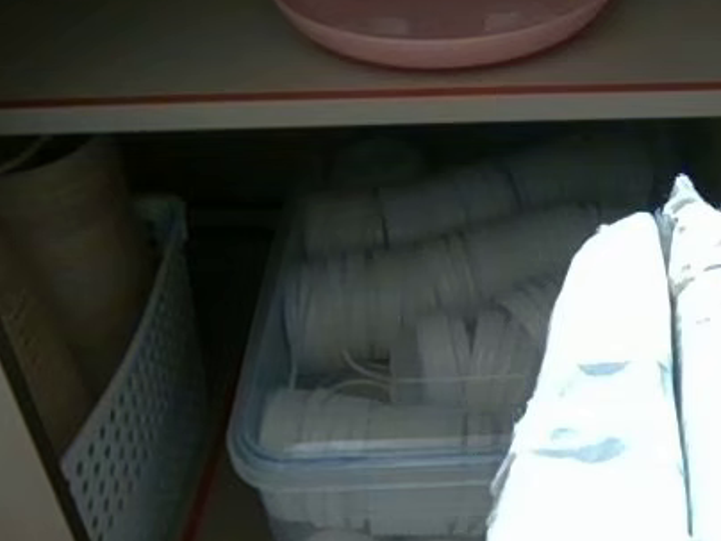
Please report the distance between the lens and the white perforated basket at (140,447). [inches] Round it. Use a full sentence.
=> From the lens, the white perforated basket at (140,447) is about 34 inches away.
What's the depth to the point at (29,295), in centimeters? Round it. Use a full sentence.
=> In camera coordinates, the point at (29,295) has a depth of 84 centimeters.
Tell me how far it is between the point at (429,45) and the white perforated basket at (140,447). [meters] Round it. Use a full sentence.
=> Measured point to point, the point at (429,45) and the white perforated basket at (140,447) are 0.41 meters apart.
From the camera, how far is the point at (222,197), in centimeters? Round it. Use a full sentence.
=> The z-distance from the camera to the point at (222,197) is 109 centimeters.
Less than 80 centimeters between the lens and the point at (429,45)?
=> yes
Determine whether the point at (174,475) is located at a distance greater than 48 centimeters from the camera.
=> yes
